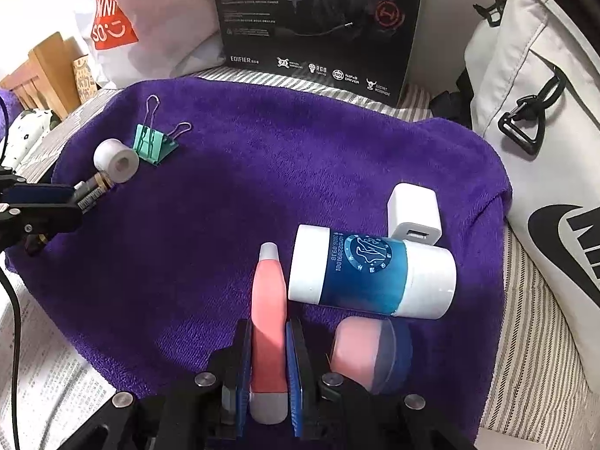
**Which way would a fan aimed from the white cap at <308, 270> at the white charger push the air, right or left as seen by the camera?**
right

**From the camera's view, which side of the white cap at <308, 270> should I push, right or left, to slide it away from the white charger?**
right

